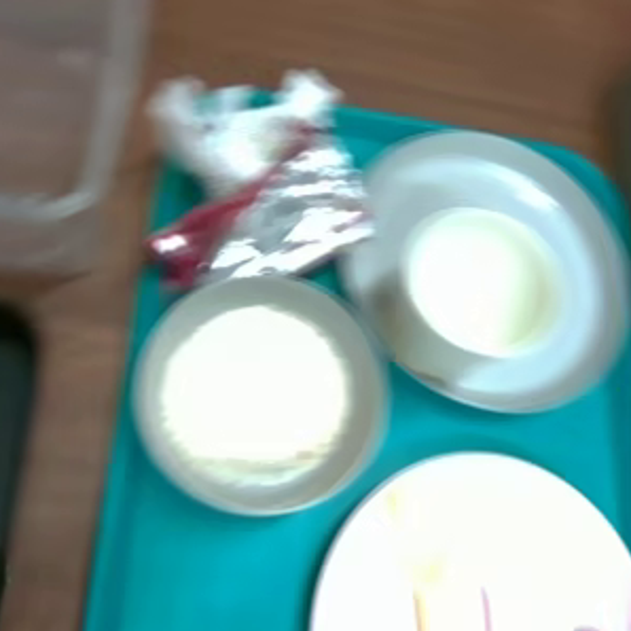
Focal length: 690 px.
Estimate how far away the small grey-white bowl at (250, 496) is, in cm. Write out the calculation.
True size ≈ 12.0 cm
Edges: (237, 281), (283, 511)
Apparent size = √((283 − 237)² + (511 − 281)²) = 235 px
Distance = focal length × true size ÷ apparent size = 690 × 12.0 ÷ 235 = 35.2 cm
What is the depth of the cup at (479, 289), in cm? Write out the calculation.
True size ≈ 7.9 cm
Edges: (479, 208), (479, 365)
Apparent size = 365 − 208 = 157 px
Distance = focal length × true size ÷ apparent size = 690 × 7.9 ÷ 157 = 34.7 cm
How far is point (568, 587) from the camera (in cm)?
37.7
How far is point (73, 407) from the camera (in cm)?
36.1
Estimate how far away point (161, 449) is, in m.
0.32
